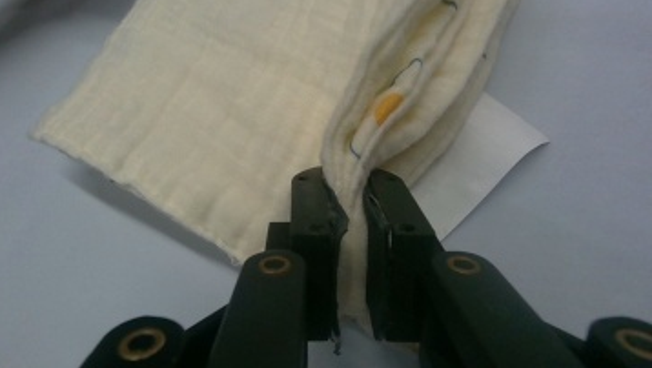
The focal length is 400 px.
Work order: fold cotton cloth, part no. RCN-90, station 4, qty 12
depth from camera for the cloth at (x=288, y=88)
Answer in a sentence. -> Its depth is about 14.6 cm.
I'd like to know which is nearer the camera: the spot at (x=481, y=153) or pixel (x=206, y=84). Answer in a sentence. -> The spot at (x=481, y=153) is the nearer one.
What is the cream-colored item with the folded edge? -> It is a piece of soft woven cloth.
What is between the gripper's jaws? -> A fold of cream cloth.
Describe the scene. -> A black two-fingered gripper is pinching a fold of cream cloth that lies on a pale surface. Part of an orange and dark-lined print shows inside the folds, and a flat white piece sticks out from beneath the cloth on the right.
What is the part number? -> RCN-90
